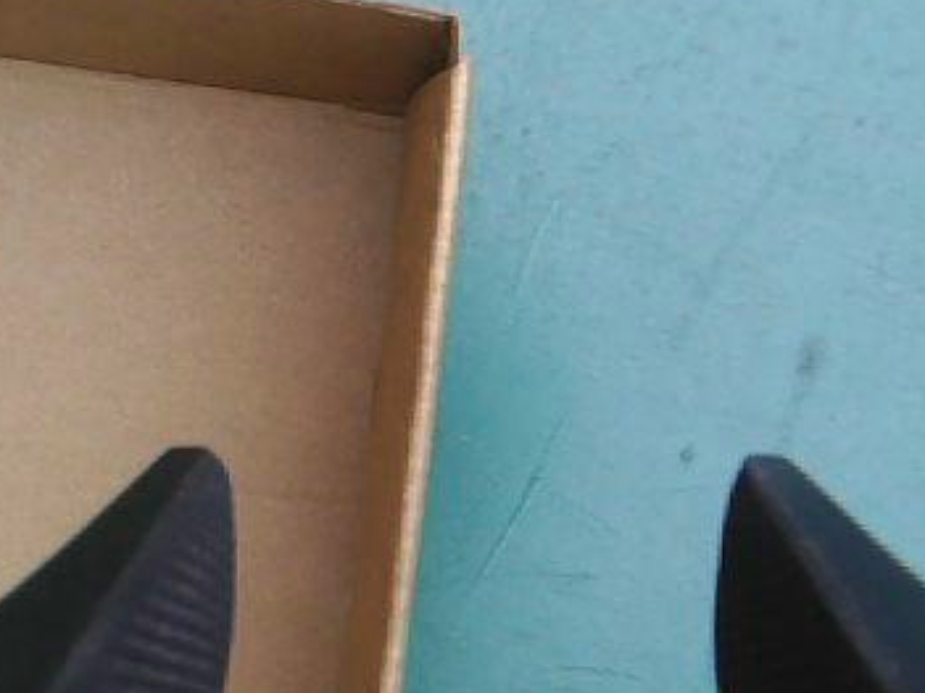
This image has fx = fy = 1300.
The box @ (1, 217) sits 8.1 in from the gripper's fingertips.
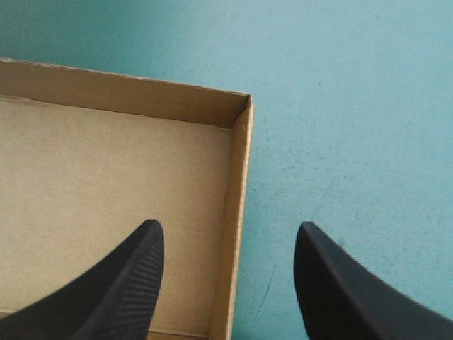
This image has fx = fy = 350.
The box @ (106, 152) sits 8.2 in from the gripper's fingertips.
